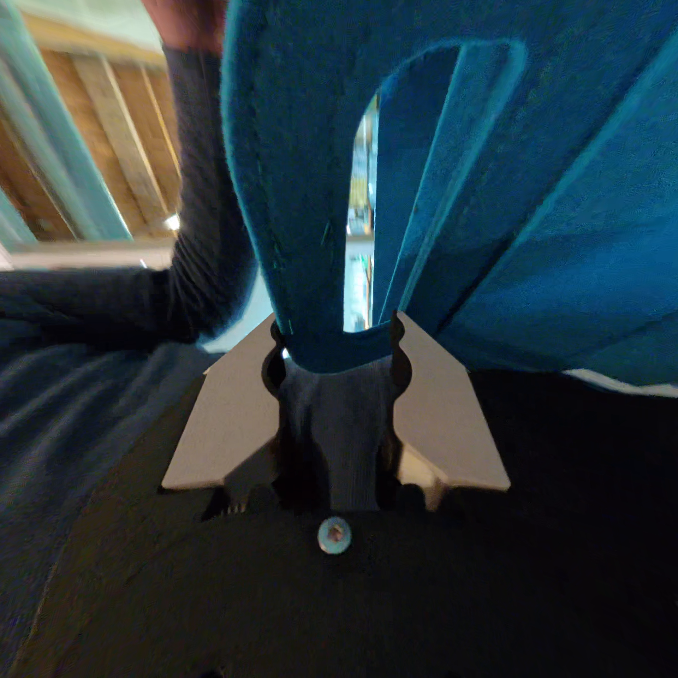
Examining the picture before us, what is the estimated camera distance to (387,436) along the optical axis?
90mm

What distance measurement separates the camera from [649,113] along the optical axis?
6.7 centimetres

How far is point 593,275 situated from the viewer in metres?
0.114

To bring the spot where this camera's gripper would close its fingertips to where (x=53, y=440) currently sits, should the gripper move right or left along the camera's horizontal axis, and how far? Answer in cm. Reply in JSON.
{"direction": "left", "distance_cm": 21.0}

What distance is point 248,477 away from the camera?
6.6 centimetres

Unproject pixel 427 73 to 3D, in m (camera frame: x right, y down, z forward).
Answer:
(0.037, -0.111, 0.119)

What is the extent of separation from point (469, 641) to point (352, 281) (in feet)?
10.411

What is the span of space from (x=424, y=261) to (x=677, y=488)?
161mm

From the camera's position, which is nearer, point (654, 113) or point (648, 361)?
point (654, 113)

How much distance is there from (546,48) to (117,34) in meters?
3.873

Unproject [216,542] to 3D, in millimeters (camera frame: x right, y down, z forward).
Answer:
(-21, 34, 48)

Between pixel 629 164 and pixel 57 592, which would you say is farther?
pixel 629 164

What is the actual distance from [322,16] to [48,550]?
0.879 feet

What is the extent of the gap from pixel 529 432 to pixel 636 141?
0.078 m

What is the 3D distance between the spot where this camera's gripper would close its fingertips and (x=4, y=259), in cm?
182.1

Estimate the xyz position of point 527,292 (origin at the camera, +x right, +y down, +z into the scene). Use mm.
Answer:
(85, -21, 128)

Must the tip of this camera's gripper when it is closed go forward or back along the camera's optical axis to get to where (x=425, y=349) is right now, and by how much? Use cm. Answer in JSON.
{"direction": "back", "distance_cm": 4.9}

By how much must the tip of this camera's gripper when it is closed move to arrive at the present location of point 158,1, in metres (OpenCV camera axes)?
(-0.142, -0.250, 0.071)

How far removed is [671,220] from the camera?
3.52 inches

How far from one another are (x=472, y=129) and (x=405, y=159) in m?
0.069

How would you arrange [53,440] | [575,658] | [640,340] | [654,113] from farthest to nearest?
[53,440], [640,340], [654,113], [575,658]

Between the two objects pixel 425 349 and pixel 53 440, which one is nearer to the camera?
pixel 425 349

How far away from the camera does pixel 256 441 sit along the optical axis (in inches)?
2.74

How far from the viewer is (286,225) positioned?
0.083 metres

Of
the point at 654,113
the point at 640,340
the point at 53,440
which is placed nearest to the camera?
the point at 654,113

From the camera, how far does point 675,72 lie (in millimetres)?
60

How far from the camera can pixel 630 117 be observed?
0.068 m
